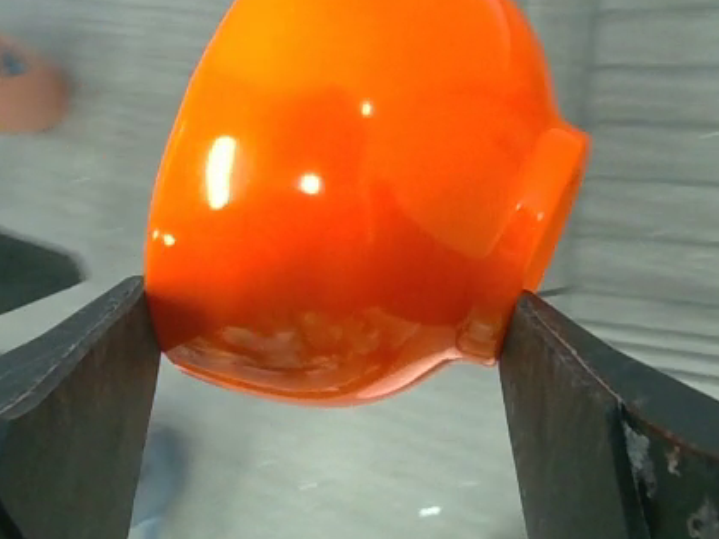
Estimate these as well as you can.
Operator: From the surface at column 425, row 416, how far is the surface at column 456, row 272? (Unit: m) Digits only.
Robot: 0.327
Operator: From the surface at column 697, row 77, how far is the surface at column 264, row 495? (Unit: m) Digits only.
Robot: 0.362
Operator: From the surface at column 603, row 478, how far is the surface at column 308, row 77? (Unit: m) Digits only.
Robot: 0.074
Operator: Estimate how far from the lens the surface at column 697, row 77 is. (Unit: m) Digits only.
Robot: 0.390
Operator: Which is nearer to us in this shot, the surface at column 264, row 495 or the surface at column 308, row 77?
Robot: surface at column 308, row 77
